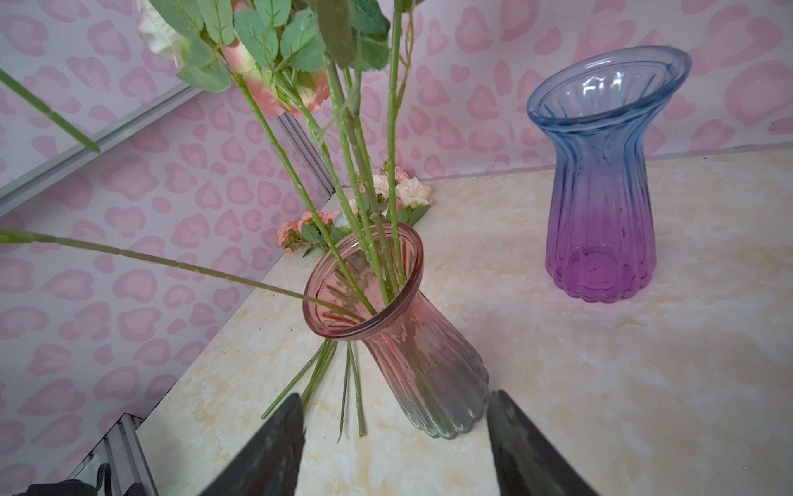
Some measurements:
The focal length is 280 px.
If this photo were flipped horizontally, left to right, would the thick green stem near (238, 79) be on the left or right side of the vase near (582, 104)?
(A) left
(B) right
(B)
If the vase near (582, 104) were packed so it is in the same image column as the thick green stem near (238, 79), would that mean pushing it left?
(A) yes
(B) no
(A)
